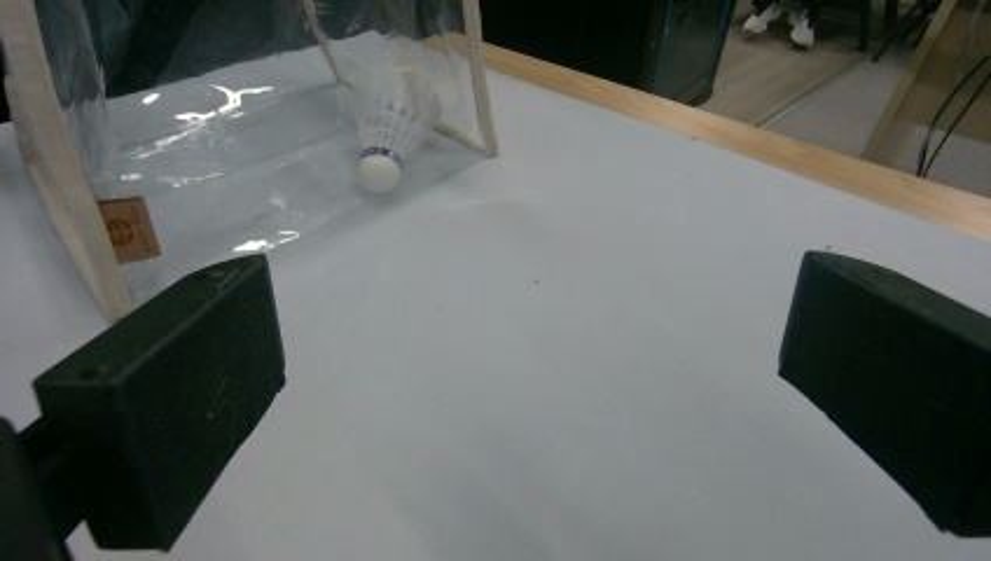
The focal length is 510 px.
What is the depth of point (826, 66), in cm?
245.0
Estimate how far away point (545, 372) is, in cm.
21.9
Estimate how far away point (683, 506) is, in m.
0.18
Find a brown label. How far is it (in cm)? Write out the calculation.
Location: (125, 211)
Edges: (120, 200), (139, 257)
Apparent size = sqrt((139 - 120)^2 + (257 - 200)^2) = 60 px
Real size: about 2.8 cm
Distance = focal length * real size / apparent size = 510 * 2.8 / 60 = 23.8 cm
